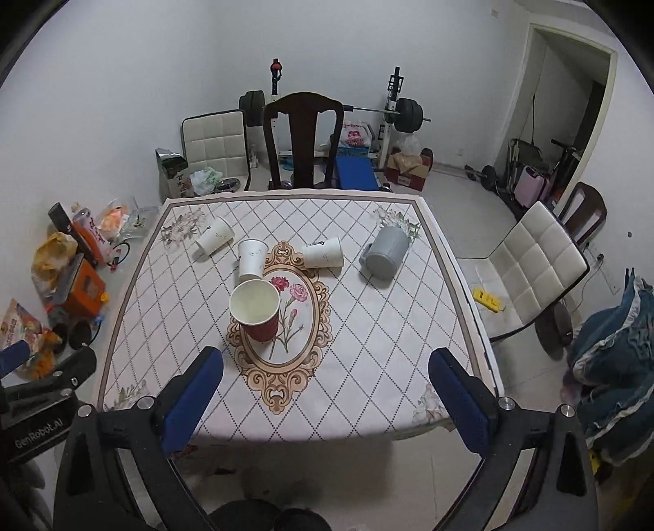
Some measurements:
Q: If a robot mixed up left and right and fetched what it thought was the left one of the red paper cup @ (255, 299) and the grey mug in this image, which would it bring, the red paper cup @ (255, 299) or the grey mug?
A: the grey mug
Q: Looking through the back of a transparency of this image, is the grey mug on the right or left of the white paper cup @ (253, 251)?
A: left
